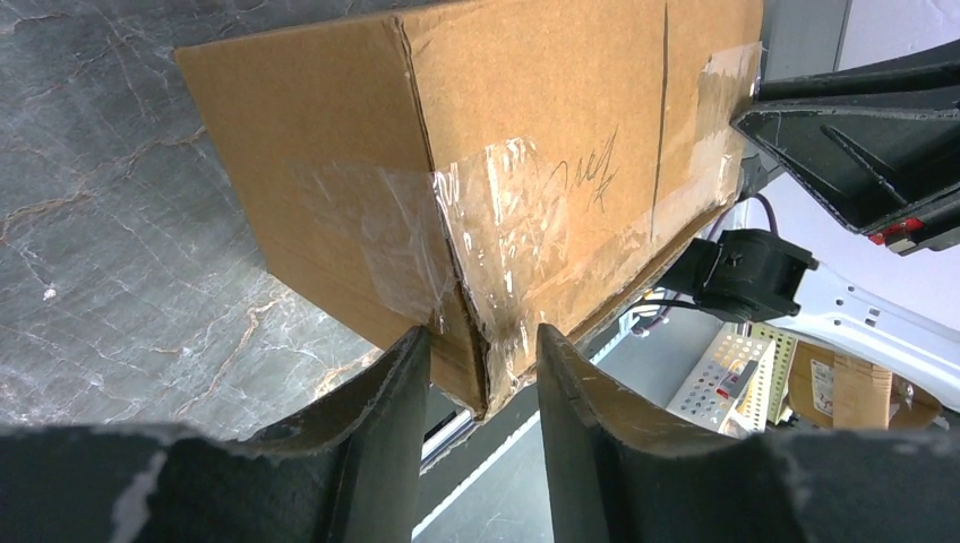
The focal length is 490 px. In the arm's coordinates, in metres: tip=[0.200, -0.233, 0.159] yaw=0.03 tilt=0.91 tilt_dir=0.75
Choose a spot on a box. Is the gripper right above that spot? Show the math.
Box: at (478, 149)
Where the gripper would land: (481, 334)
Gap right in the picture ≈ -0.010 m
Gap up in the picture ≈ 0.056 m
Picture right, in the arm's axes = (cos(yaw), sin(yaw)) = (cos(0.03), sin(0.03)) = (1.000, 0.030)
Picture up, in the arm's axes = (-sin(yaw), cos(yaw)) = (-0.030, 1.000)
Move = gap right × picture right + gap up × picture up = -0.010 × (1.000, 0.030) + 0.056 × (-0.030, 1.000) = (-0.012, 0.056) m
New position = tip + move = (0.200, -0.233) + (-0.012, 0.056) = (0.188, -0.177) m
Length of the move = √((-0.012)² + 0.056²) = 0.057 m
Lined up (within 0.02 m)? 0.057 ≥ 0.02, so no
